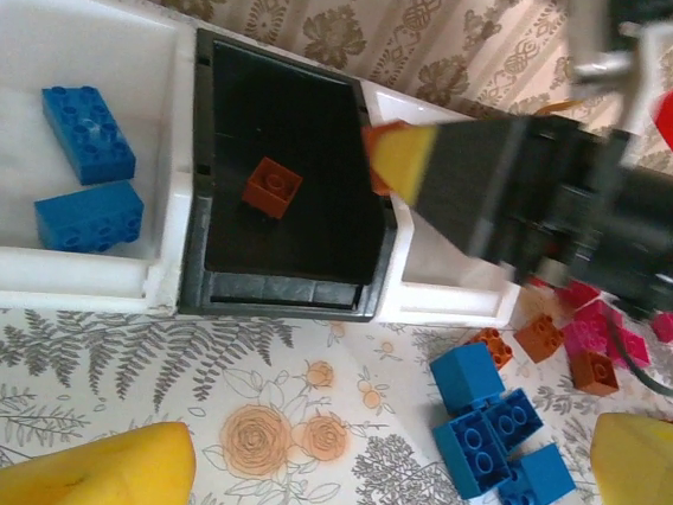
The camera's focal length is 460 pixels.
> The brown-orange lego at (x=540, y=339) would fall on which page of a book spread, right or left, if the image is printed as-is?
right
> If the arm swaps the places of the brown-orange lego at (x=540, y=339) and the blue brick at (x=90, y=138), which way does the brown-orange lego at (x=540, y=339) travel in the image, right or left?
left
